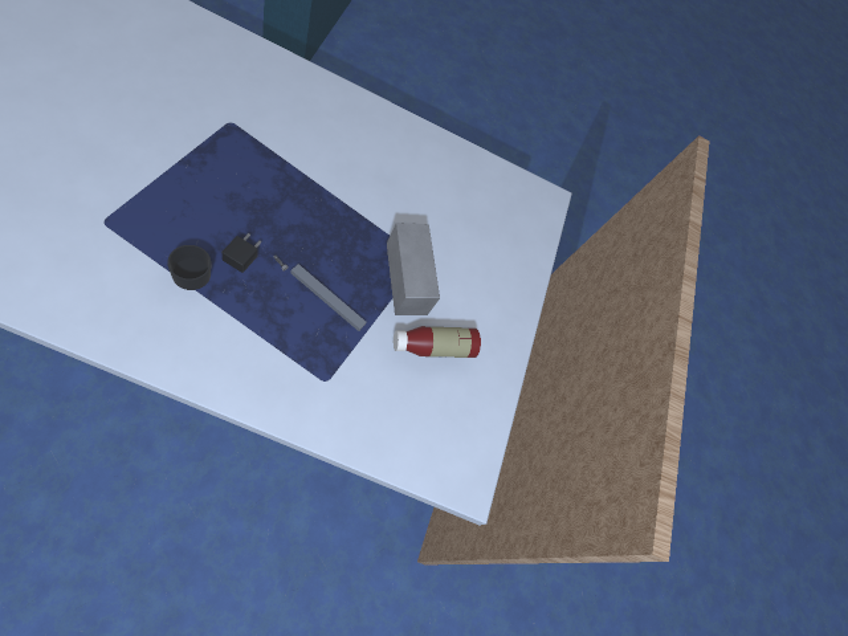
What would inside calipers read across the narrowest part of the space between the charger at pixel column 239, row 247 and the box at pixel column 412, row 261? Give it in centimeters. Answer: Roughly 19.3 cm.
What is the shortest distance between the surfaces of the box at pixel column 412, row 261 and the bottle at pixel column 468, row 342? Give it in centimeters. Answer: Roughly 2.8 cm.
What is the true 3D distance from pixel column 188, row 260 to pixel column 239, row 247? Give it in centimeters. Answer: Roughly 7.1 cm.
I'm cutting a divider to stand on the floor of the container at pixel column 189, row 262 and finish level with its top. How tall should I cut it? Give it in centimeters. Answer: Roughly 3.1 cm.
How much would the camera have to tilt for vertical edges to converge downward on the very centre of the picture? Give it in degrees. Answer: Roughly 29 degrees.
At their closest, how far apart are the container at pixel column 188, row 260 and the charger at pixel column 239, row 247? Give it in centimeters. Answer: Roughly 1.9 cm.
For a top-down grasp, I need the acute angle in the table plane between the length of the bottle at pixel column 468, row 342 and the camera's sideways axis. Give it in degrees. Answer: Roughly 5 degrees.
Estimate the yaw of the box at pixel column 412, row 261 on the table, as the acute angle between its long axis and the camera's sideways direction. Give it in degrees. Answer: Roughly 82 degrees.
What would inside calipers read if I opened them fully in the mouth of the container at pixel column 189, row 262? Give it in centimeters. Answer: Roughly 5.0 cm.
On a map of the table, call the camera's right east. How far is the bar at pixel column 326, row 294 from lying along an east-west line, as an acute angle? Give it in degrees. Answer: Roughly 37 degrees.
